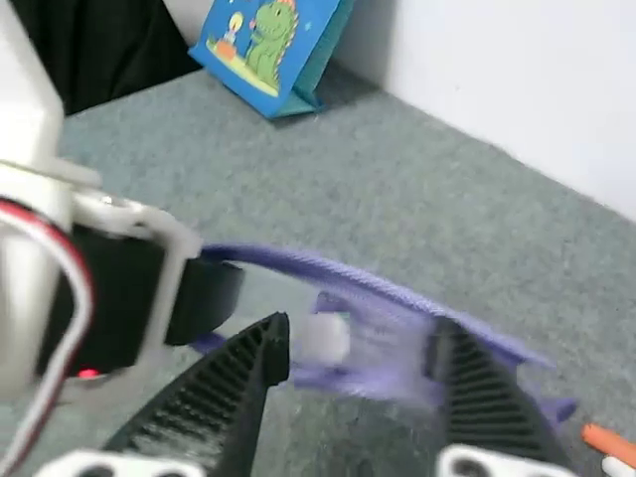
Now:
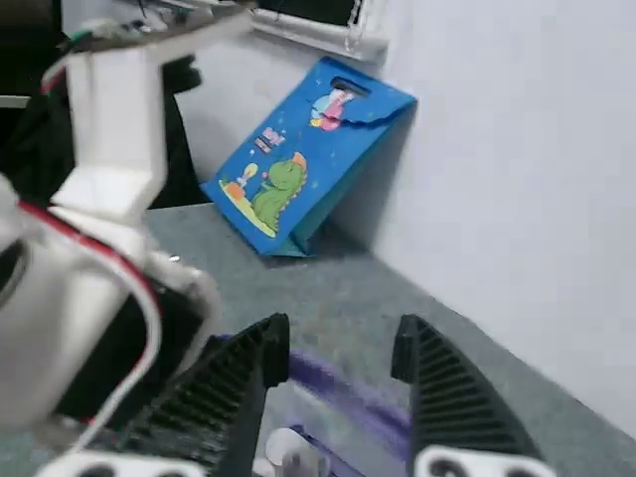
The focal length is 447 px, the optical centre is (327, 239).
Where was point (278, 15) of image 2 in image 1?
out of view
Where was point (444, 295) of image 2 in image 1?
[467, 124]
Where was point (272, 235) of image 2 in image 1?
[274, 93]
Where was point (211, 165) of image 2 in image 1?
[195, 24]
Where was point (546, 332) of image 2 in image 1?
[577, 144]
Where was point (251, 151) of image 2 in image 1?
[231, 1]
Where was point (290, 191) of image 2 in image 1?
[283, 38]
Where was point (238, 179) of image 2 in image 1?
[226, 35]
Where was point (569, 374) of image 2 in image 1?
[602, 182]
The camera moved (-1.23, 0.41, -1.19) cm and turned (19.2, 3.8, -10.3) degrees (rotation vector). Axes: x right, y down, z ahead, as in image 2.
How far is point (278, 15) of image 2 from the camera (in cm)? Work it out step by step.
Same point in image 1: out of view, so can't triangulate
Depth by eye ≈ 72.5 cm
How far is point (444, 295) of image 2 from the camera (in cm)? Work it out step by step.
Same point in image 1: (467, 124)
Lens distortion: small
Without the rotation = (467, 124) rotated by (-19.2, -3.8, 10.3) degrees = (437, 299)
Shift in x = 437 - 444 = -7 px, too small to triangulate
Depth by eye ≈ 54.9 cm
